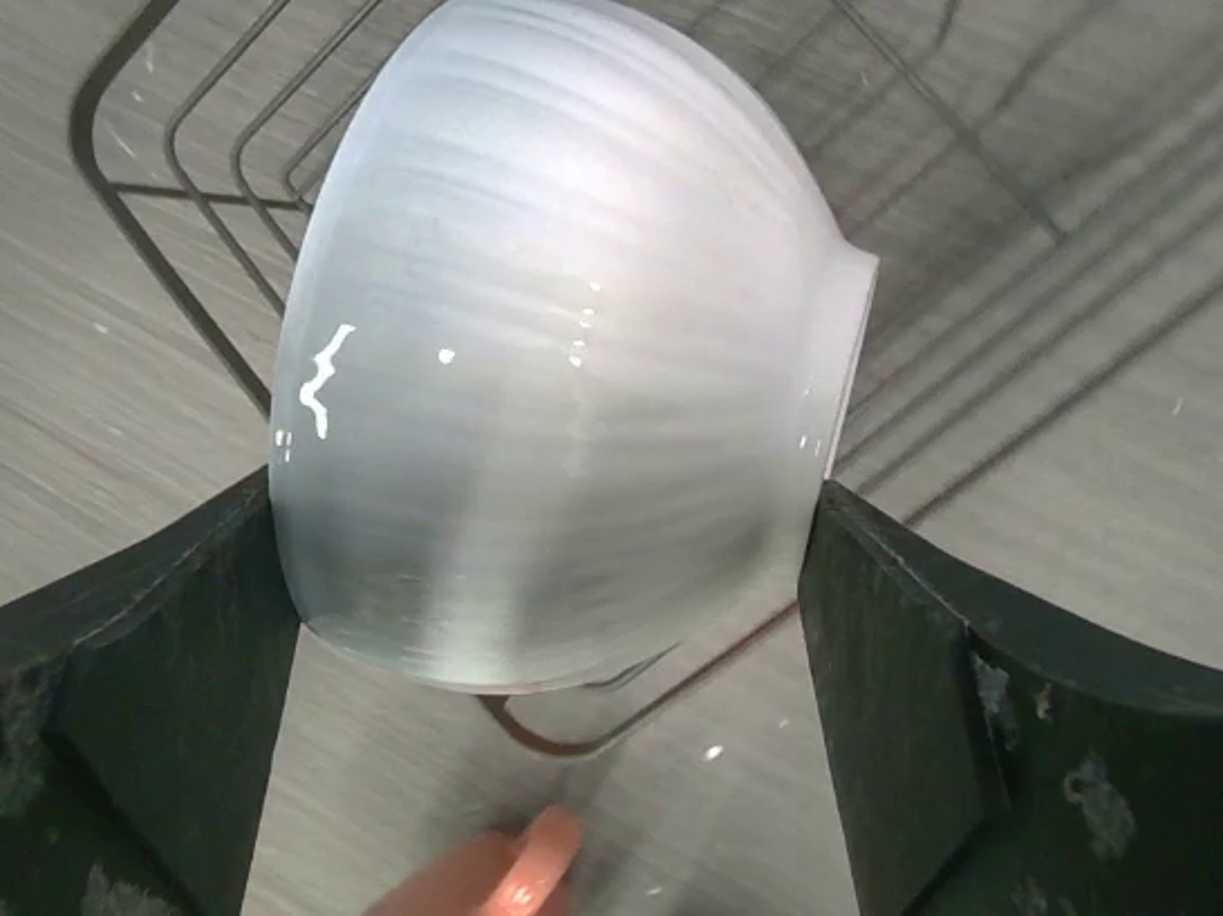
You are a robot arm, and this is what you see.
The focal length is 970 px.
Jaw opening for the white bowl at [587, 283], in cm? 7.3 cm
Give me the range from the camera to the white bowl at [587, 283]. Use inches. 4.5 in
